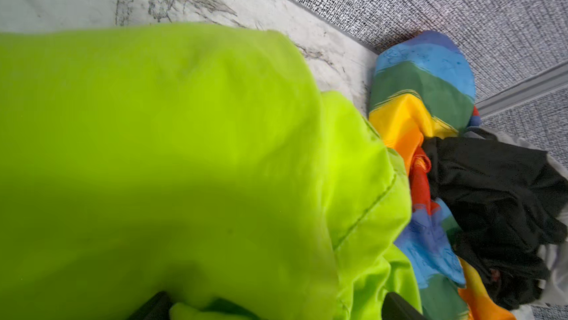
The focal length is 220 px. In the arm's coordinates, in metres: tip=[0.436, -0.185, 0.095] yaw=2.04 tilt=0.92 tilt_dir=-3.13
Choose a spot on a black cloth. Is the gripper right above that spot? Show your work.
Black cloth: pixel (504, 193)
Where the gripper would land: (216, 286)
Gap right in the picture: about 0.349 m
Gap up in the picture: about 0.092 m
Picture right, in the arm's axes = (cos(yaw), sin(yaw)) = (cos(2.04), sin(2.04)) = (-0.452, 0.892)
Picture up, in the arm's axes = (-sin(yaw), cos(yaw)) = (-0.892, -0.452)
Move = gap right * picture right + gap up * picture up = 0.349 * (-0.452, 0.892) + 0.092 * (-0.892, -0.452) = (-0.240, 0.270) m
Target = tip + move = (0.436, -0.185) + (-0.240, 0.270) = (0.196, 0.085) m
Length of the move = sqrt((-0.240)^2 + 0.270^2) = 0.361 m
Lined up (within 0.02 m)? 0.361 >= 0.02, so no
